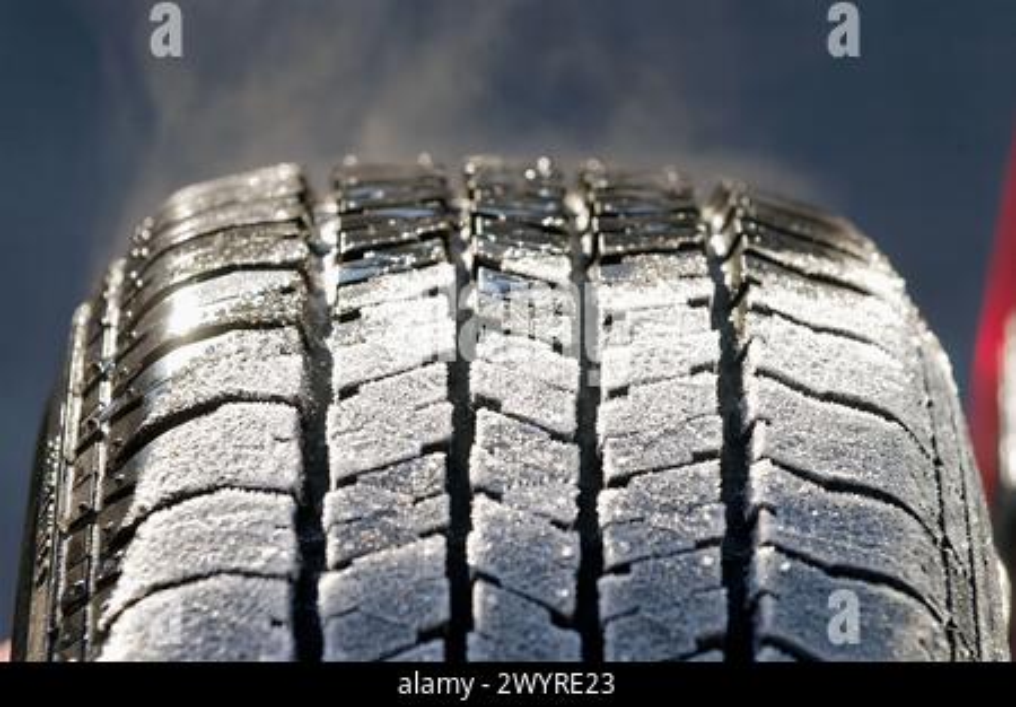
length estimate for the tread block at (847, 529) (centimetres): 5
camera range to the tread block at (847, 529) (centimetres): 65
